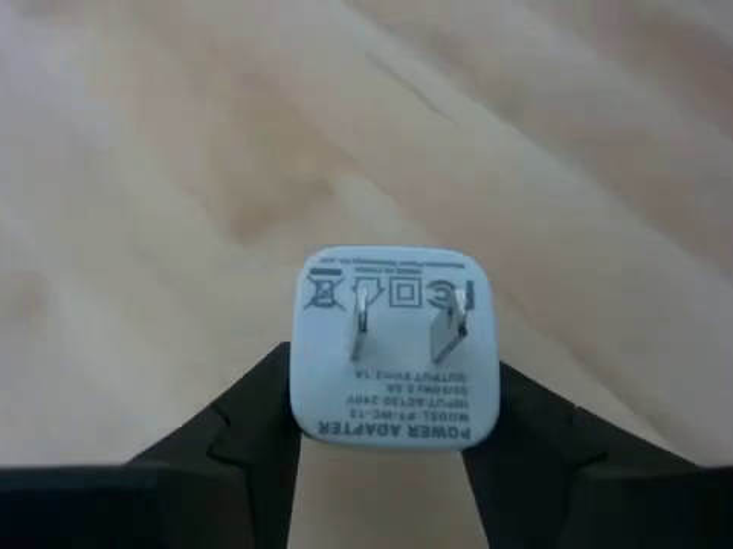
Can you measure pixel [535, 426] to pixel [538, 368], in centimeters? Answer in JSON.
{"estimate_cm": 7.3}
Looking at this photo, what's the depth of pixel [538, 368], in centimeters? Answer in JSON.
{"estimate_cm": 13.9}
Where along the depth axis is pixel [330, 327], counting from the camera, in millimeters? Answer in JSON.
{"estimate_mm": 78}
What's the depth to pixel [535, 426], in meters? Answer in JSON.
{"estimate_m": 0.070}
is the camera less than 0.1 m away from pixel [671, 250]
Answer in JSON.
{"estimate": false}
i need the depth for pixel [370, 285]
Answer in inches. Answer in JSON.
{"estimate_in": 3.2}
